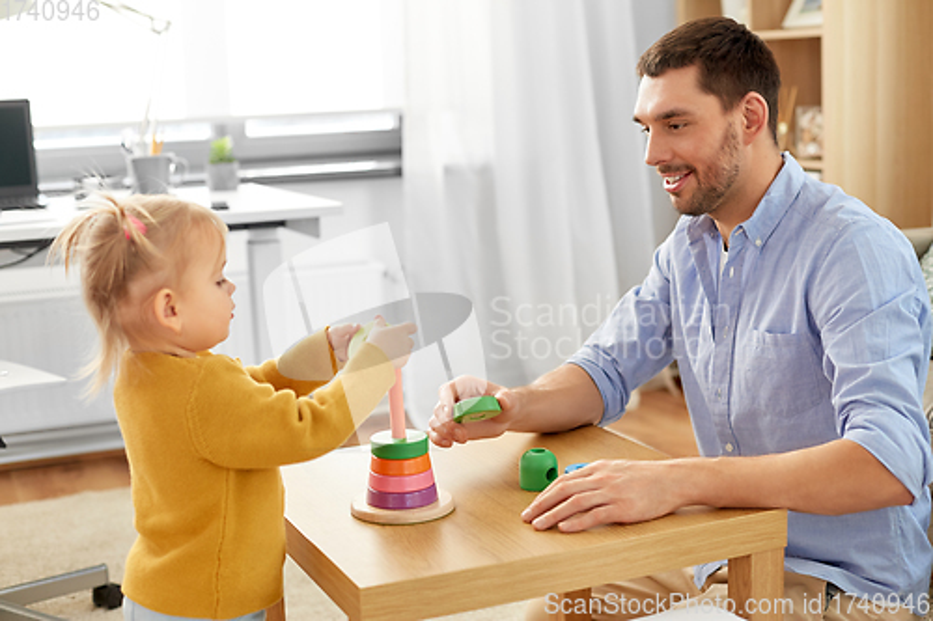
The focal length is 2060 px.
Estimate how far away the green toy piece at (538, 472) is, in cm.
246.2
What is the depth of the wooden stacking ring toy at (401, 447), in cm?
238.7
